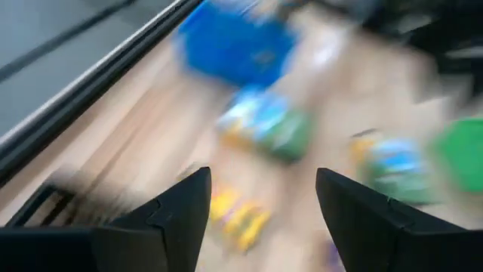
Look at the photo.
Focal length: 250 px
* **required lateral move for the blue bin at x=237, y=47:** left
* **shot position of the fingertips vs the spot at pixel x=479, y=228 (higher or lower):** higher
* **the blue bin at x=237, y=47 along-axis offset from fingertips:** 34.1 cm
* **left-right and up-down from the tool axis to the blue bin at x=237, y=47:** 2.2 cm left, 5.8 cm up
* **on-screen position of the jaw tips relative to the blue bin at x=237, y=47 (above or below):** below
